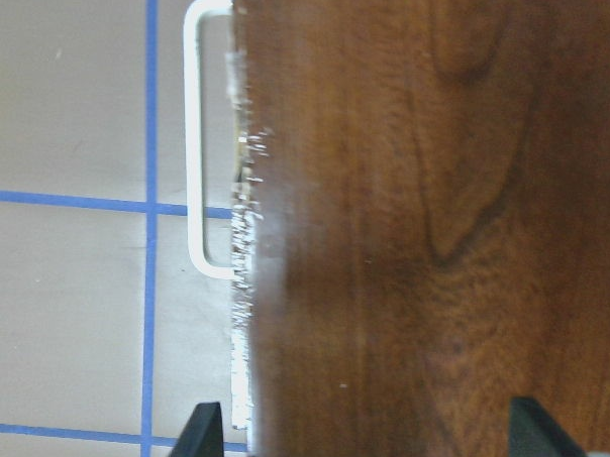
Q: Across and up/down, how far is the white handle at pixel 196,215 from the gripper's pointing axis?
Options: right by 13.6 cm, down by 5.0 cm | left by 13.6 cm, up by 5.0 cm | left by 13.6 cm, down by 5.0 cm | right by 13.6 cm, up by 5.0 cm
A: left by 13.6 cm, up by 5.0 cm
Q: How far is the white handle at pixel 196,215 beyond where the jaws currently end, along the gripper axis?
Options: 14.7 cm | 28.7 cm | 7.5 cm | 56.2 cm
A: 28.7 cm
